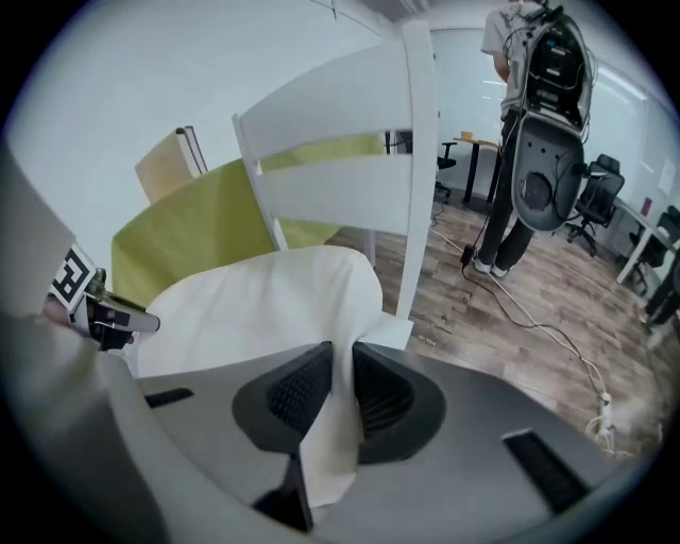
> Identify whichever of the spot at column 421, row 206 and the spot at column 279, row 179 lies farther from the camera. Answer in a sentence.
Between the spot at column 279, row 179 and the spot at column 421, row 206, the one that lies farther from the camera is the spot at column 279, row 179.
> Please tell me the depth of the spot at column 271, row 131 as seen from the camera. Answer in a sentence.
Along the camera's viewing axis, the spot at column 271, row 131 is 8.1 inches out.
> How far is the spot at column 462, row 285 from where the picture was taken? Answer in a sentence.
The spot at column 462, row 285 appears at a camera distance of 33.4 inches.
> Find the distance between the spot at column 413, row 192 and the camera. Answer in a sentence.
The scene depth at the spot at column 413, row 192 is 6.6 inches.
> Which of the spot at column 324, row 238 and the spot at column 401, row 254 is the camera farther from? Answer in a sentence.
Between the spot at column 324, row 238 and the spot at column 401, row 254, the object deeper in the scene is the spot at column 401, row 254.
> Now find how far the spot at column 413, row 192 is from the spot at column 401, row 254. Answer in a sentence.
The spot at column 401, row 254 and the spot at column 413, row 192 are 40.9 inches apart.
